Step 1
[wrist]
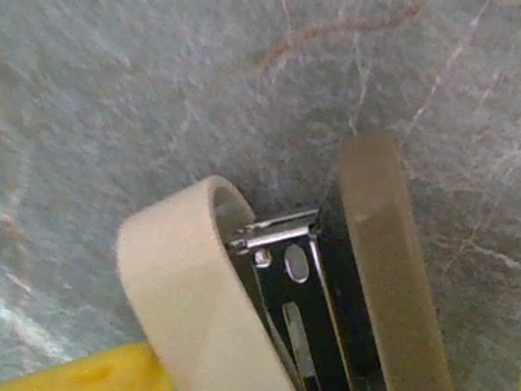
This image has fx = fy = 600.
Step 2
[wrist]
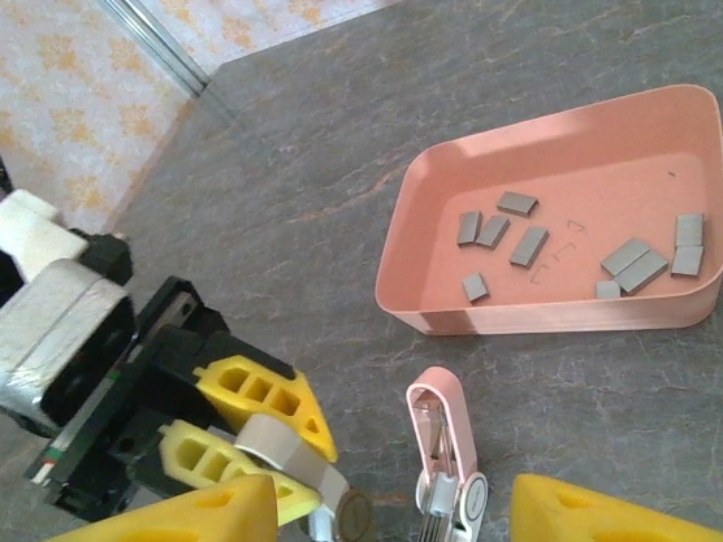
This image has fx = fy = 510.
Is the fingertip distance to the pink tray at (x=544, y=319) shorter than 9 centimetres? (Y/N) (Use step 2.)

N

